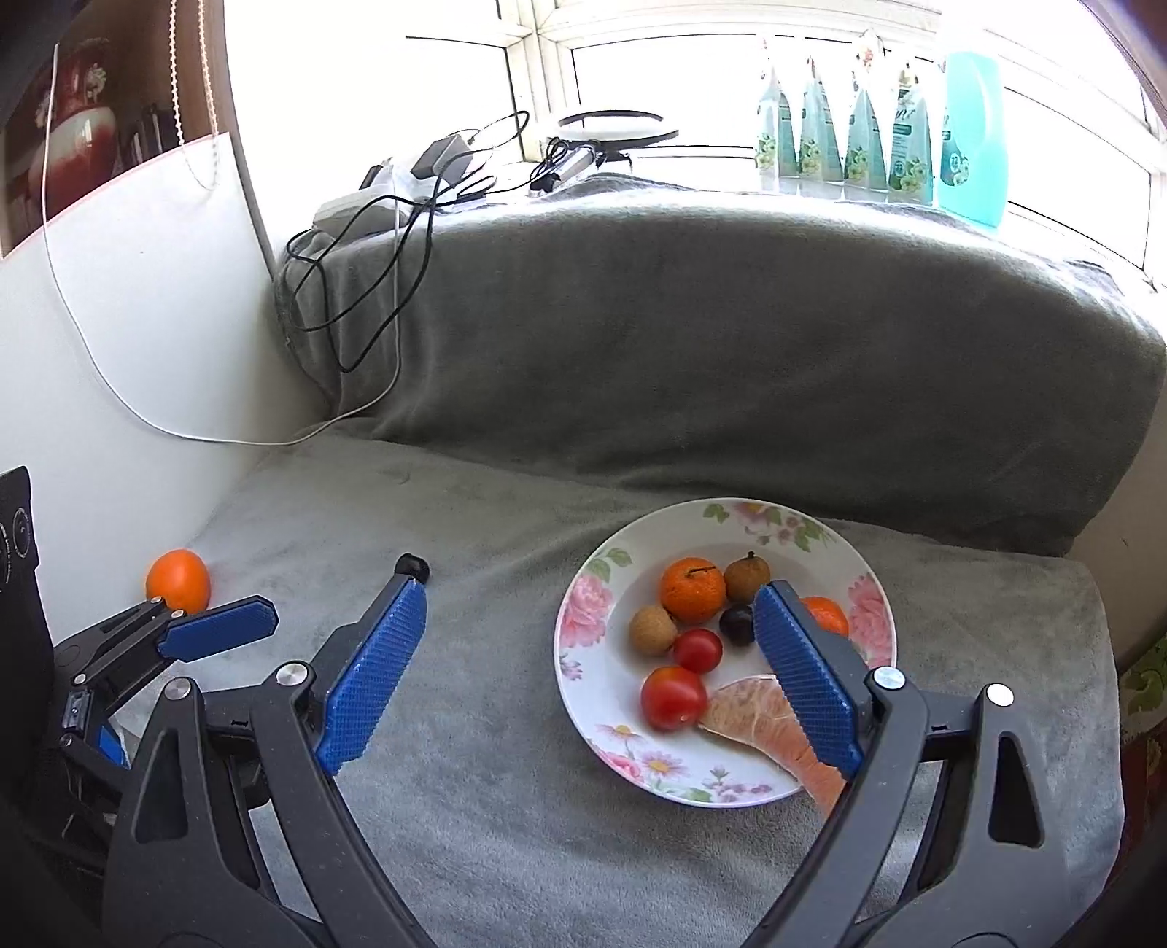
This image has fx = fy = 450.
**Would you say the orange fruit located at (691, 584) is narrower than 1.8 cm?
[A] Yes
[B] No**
B

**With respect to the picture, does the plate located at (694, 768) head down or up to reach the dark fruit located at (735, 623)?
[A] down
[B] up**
B

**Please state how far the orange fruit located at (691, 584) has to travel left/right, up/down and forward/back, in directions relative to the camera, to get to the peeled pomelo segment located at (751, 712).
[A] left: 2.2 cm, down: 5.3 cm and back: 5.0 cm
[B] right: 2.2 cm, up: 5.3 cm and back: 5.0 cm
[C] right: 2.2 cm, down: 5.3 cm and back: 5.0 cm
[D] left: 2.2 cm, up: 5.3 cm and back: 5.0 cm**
C

